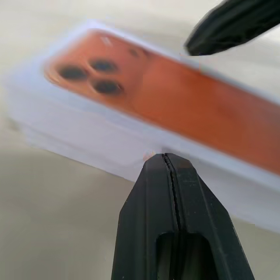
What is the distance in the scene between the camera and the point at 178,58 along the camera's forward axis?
148mm

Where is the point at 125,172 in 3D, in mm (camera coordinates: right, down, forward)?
(-7, 17, 116)

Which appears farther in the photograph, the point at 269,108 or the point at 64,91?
the point at 269,108

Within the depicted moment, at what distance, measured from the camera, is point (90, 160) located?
11.8 cm

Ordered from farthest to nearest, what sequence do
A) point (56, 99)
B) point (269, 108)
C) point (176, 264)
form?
point (269, 108), point (56, 99), point (176, 264)

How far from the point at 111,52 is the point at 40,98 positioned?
5.2 centimetres

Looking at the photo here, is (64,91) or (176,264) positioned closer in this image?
(176,264)

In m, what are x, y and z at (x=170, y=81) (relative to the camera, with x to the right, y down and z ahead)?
(0.016, -0.031, 0.124)

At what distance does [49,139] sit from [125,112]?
1.65 inches

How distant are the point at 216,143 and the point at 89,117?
0.06 metres

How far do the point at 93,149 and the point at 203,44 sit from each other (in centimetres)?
10.0

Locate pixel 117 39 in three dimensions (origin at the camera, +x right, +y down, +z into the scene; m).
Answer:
(-0.014, -0.061, 0.141)

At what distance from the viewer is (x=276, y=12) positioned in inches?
5.16

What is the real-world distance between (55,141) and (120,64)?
0.05m

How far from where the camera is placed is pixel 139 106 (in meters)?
0.10

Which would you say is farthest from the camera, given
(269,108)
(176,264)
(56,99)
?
(269,108)

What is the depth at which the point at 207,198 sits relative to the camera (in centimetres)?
6.6

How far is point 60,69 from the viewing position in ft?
0.36

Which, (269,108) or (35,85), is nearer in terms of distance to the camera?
(35,85)

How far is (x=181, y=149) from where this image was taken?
97 millimetres

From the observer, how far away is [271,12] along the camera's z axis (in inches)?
5.15

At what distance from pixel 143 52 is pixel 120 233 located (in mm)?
110

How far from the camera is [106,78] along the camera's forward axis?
0.11m
